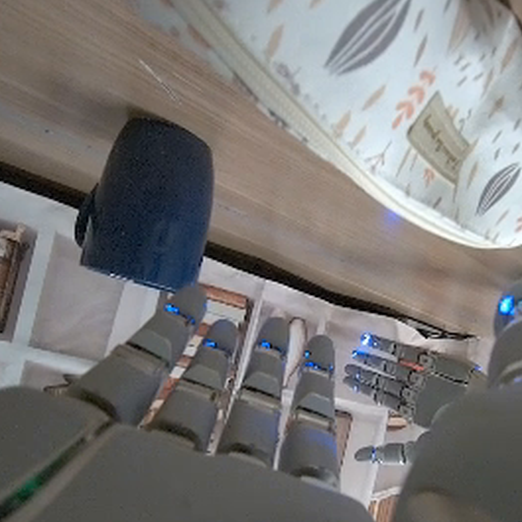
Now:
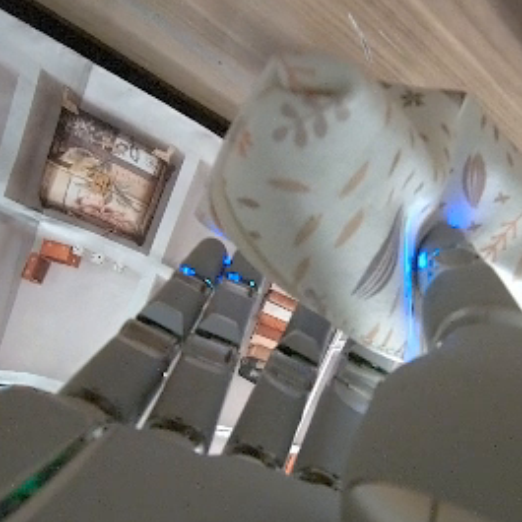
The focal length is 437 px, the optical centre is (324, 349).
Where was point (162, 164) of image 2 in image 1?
[13, 244]
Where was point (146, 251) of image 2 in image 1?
[9, 337]
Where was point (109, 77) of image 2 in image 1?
out of view
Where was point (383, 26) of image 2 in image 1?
[175, 69]
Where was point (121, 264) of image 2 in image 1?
out of view
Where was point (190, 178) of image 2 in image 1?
[47, 254]
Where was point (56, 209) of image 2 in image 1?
out of view
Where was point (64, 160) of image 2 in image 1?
out of view
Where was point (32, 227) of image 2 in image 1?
out of view
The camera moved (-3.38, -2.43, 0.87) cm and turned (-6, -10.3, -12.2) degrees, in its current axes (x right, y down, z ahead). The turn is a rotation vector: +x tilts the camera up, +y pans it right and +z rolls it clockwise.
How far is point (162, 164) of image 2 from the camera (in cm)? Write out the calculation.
Same point in image 1: (13, 244)
Lens distortion: small, but non-square pixels can throw off triangulation
Depth ≈ 58.0 cm
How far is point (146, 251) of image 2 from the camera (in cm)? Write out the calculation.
Same point in image 1: (9, 337)
Lens distortion: small, but non-square pixels can throw off triangulation
Depth ≈ 61.1 cm
